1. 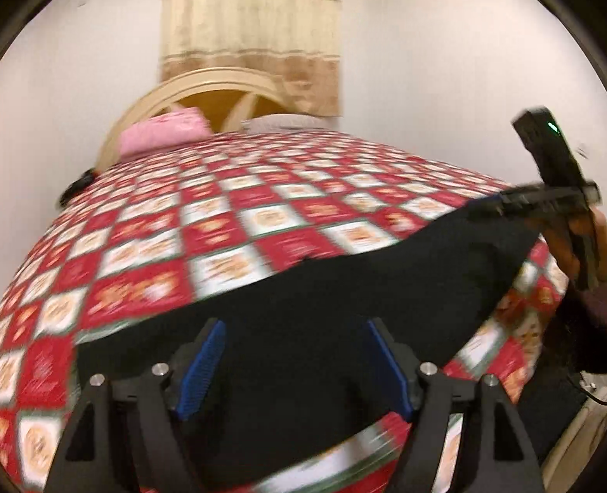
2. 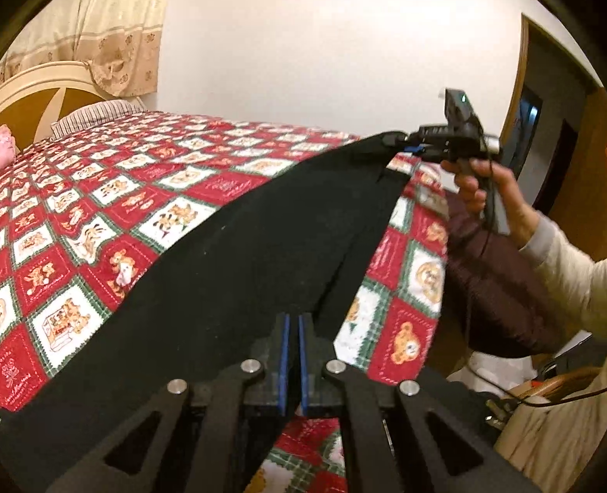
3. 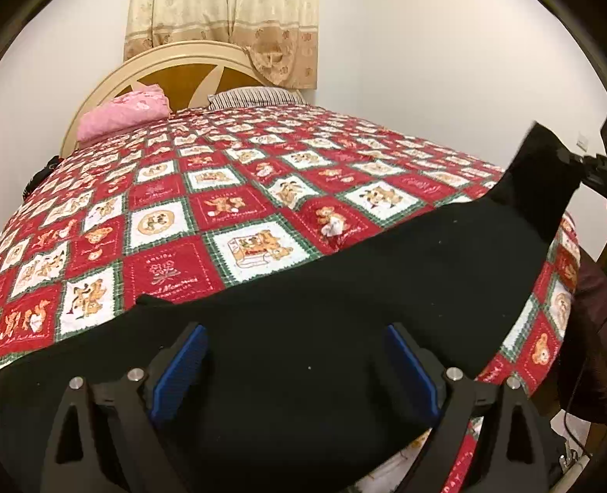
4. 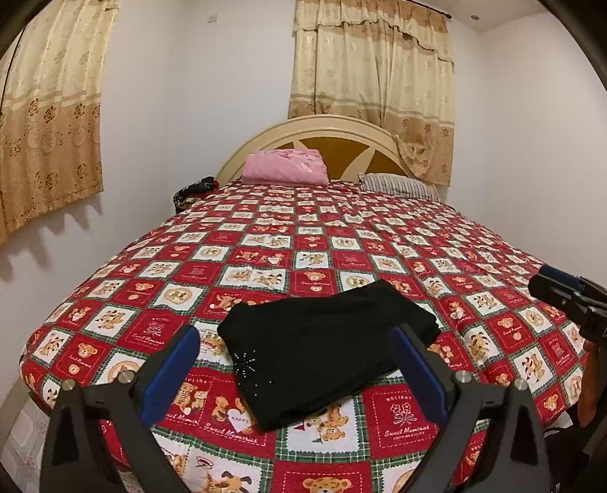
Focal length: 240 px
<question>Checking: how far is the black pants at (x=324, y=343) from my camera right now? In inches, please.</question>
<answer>11.1 inches</answer>
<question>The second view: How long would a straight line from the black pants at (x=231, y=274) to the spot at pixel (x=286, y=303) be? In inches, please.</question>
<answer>2.0 inches</answer>
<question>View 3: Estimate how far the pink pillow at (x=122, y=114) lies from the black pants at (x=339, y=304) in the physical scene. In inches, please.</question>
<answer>54.0 inches</answer>
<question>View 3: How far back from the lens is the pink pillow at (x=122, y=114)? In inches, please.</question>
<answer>32.1 inches</answer>
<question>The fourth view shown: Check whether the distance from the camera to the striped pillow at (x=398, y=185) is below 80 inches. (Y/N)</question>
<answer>Y</answer>
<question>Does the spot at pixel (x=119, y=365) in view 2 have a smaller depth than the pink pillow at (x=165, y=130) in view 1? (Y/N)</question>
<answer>Y</answer>
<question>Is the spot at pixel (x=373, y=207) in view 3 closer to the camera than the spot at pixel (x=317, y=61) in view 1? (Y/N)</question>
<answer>Y</answer>
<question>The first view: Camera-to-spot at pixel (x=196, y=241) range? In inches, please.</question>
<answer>12.2 inches</answer>
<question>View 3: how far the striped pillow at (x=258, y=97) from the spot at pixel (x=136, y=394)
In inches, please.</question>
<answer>59.3 inches</answer>
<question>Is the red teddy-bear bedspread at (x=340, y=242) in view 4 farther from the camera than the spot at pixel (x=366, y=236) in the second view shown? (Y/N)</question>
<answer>Y</answer>
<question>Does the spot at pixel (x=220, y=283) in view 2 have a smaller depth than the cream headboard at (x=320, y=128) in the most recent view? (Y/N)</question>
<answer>Y</answer>
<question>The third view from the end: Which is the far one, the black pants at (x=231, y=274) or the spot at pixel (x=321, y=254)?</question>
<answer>The spot at pixel (x=321, y=254)</answer>
